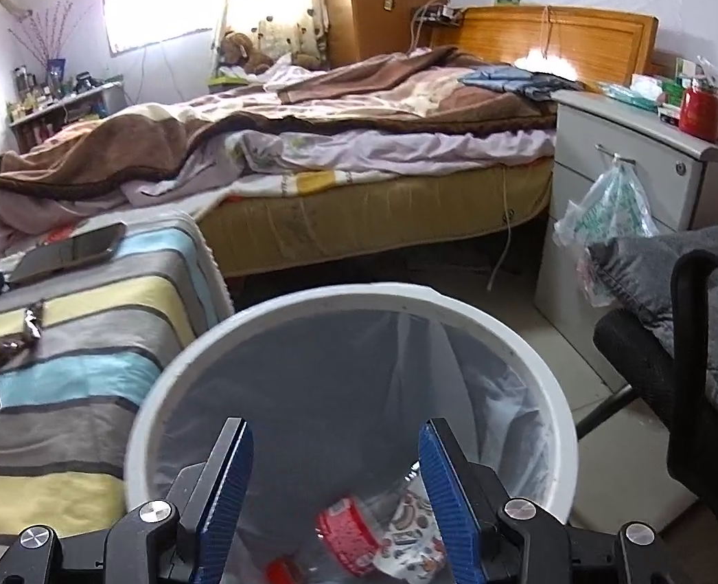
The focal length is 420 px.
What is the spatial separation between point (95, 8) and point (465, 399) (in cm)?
318.0

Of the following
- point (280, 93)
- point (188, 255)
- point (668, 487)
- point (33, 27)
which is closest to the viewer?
point (188, 255)

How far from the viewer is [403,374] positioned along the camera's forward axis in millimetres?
306

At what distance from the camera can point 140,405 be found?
239 millimetres

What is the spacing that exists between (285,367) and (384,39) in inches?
85.25

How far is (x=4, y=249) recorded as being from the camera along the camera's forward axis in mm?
713

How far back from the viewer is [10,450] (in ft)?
0.615

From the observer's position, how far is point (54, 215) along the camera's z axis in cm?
76.4

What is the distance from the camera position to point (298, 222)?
33.01 inches

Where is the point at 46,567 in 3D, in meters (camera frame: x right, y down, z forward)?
(-0.054, 0.048, 0.047)

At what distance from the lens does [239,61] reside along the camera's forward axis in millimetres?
2358

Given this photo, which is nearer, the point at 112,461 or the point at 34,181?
the point at 112,461

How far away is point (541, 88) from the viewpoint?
891 millimetres

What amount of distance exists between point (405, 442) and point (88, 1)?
10.512 feet

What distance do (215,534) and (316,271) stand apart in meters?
1.049

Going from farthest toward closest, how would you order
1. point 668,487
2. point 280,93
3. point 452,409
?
1. point 280,93
2. point 668,487
3. point 452,409

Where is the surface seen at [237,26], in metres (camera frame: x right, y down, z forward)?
(-0.762, -1.774, 2.315)

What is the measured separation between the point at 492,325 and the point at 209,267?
13.72 inches

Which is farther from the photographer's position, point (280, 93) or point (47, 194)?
point (280, 93)

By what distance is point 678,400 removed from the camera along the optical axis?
281mm

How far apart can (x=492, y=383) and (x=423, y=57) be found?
1.610 meters

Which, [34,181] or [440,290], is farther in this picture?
[440,290]

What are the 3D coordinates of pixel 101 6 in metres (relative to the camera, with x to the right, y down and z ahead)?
(-1.662, -1.976, 1.956)
